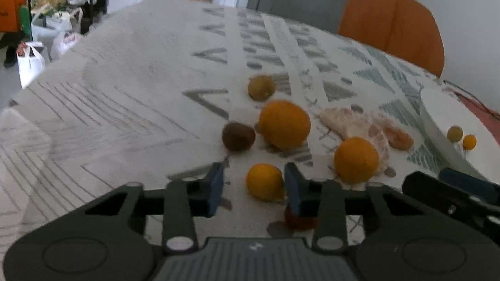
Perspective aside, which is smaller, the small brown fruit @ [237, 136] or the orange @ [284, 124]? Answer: The small brown fruit
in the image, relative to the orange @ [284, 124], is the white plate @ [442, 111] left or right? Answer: Right
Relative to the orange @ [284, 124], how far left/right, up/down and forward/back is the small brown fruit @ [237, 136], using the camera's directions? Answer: Left: 3.5 cm, then down: 0.9 cm, then back: 0.7 cm
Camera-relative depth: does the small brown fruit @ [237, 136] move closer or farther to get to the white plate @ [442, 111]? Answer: Farther
